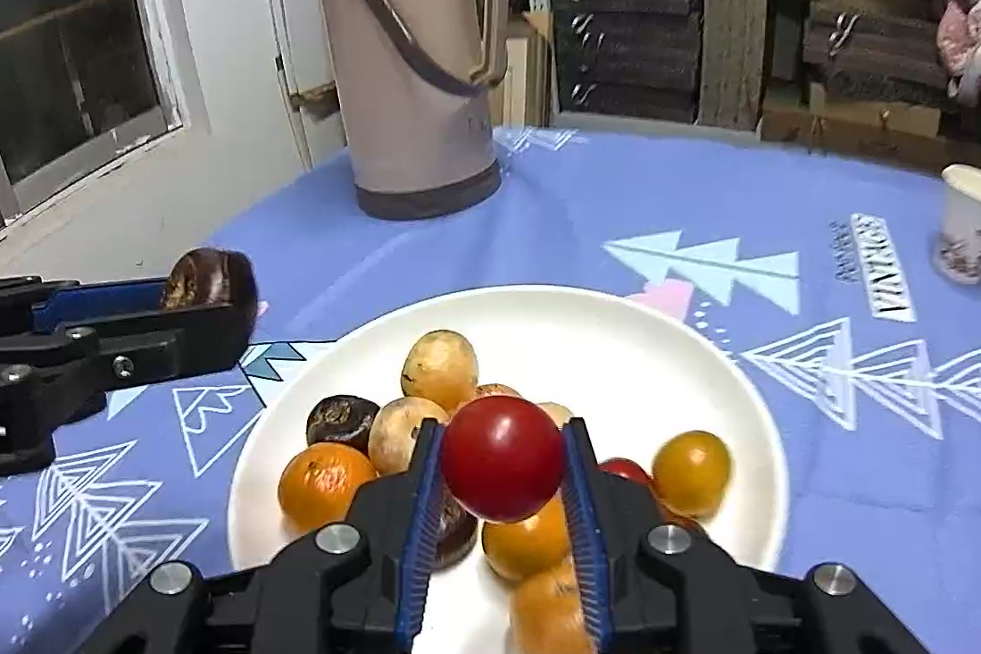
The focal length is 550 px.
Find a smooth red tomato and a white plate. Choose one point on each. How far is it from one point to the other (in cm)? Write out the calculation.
Smooth red tomato: at (500, 456), depth ≈ 10.4 cm
White plate: at (639, 375), depth ≈ 29.8 cm
Gap in the image plane ≈ 7.9 cm
Depth gap = 29.8 - 10.4 = 19.4 cm
Distance = √(gap in the image plane² + depth gap²) = √(7.9² + 19.4²) = 20.9 cm
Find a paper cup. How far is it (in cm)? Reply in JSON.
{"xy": [961, 266], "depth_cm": 33.7}
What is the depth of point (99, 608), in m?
0.199
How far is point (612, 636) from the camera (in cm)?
6.4
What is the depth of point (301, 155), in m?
1.572
